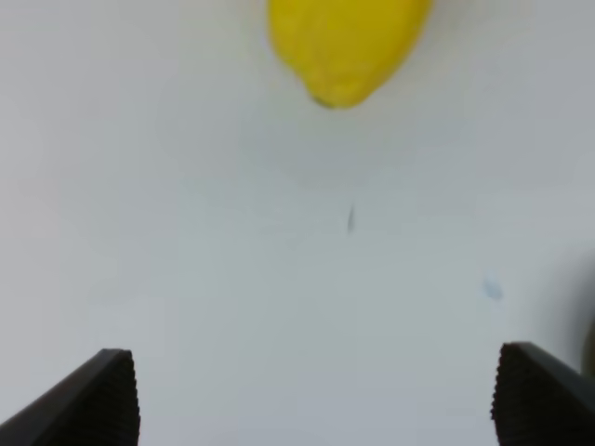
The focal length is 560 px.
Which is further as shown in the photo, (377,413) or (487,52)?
(377,413)

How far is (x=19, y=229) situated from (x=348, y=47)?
0.600ft

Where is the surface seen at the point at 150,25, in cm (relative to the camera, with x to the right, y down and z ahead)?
(-6.6, -8.8, 24.8)

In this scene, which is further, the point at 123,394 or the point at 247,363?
the point at 247,363

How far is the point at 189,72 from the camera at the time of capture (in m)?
0.25

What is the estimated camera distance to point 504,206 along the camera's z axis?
0.26 metres

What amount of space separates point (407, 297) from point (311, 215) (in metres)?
0.06

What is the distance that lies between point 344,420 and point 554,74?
0.641ft

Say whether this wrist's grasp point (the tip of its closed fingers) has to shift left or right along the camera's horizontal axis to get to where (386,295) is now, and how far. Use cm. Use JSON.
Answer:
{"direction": "right", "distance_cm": 3.8}

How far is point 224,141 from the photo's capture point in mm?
260

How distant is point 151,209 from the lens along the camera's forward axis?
0.886ft

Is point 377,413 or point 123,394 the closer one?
point 123,394

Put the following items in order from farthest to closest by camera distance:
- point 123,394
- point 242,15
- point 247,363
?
point 247,363, point 242,15, point 123,394

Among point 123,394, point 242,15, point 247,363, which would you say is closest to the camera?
point 123,394

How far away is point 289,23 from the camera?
20.2 cm

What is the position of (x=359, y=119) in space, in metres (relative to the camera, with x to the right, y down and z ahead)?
(0.026, -0.049, 0.255)

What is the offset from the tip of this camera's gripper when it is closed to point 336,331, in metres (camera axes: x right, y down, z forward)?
(0.013, 0.023, 0.160)

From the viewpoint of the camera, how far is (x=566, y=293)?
0.27 metres

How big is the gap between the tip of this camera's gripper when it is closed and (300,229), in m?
0.15

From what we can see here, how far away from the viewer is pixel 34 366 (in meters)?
0.29

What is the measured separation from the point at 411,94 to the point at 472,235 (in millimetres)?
73

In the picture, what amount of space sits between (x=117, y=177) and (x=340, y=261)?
113mm

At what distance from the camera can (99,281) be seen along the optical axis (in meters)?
0.28

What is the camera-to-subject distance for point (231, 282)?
0.28m

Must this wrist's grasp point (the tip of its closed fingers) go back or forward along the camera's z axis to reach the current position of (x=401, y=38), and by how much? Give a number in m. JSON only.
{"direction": "forward", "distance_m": 0.076}

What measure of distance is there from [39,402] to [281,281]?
185 millimetres

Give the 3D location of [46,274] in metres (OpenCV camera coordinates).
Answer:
(-0.127, 0.024, 0.281)
